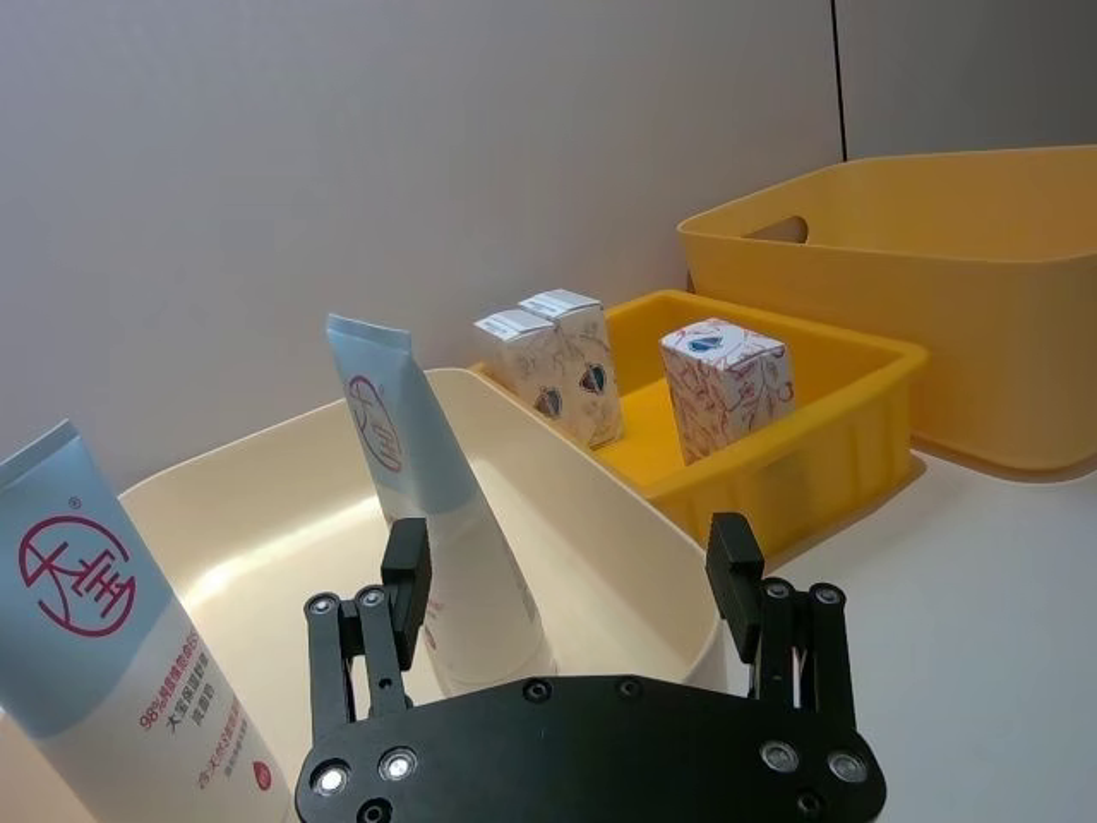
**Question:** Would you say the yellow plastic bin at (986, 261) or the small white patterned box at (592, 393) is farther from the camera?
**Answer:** the small white patterned box

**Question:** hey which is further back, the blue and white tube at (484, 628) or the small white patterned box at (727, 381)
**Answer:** the small white patterned box

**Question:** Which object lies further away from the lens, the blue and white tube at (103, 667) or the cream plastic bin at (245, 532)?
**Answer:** the cream plastic bin

